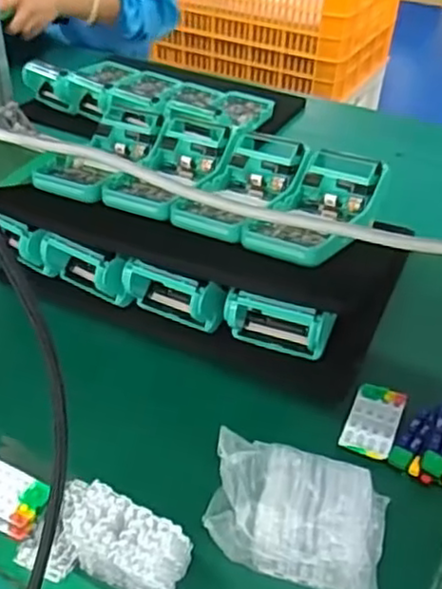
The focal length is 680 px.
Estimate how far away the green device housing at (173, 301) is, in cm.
58.0
